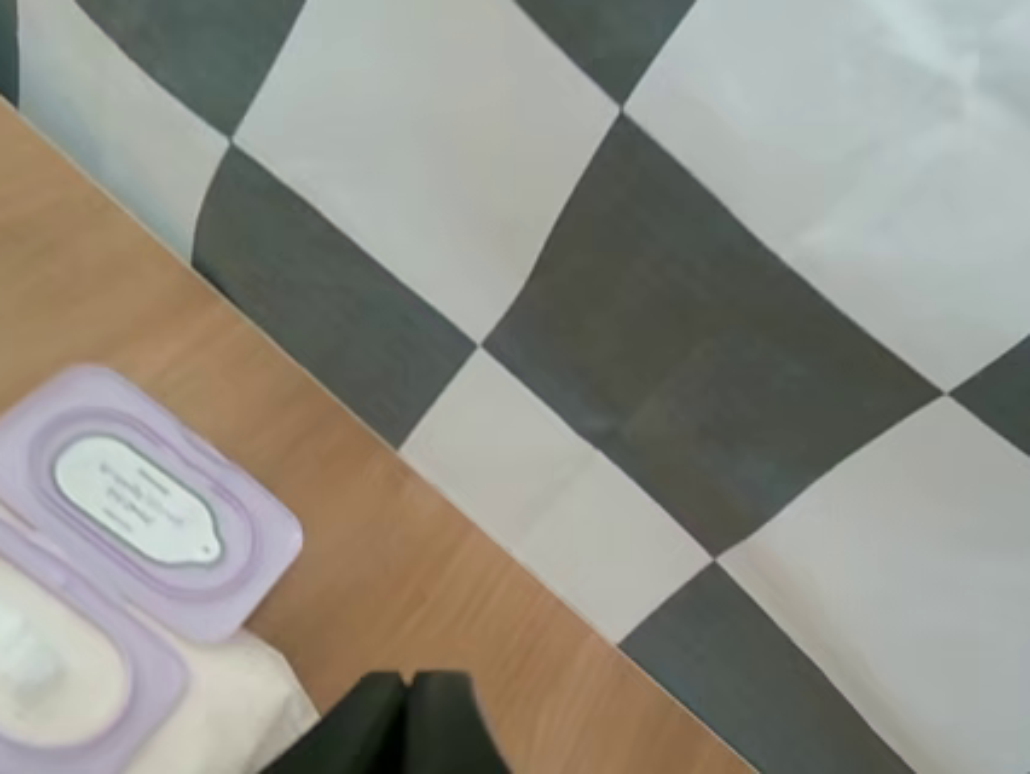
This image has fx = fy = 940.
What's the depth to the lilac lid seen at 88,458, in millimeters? 340 millimeters
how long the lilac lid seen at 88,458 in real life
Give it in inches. 4.3 inches
